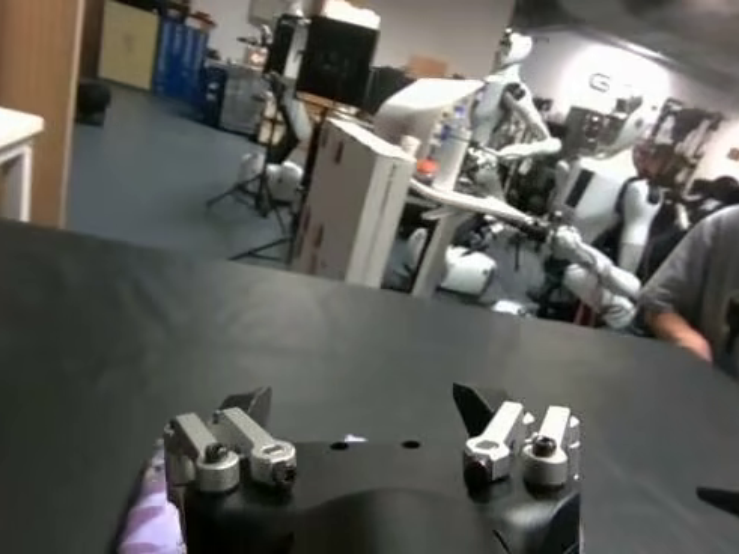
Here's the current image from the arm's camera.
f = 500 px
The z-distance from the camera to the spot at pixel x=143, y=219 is 107.8 inches.
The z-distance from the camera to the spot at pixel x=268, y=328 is 19.4 inches.
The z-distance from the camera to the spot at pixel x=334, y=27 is 82.0 inches.
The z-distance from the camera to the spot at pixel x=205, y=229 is 113.3 inches.
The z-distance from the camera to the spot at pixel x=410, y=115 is 101.9 inches.
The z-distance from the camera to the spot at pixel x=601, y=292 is 83.4 inches.
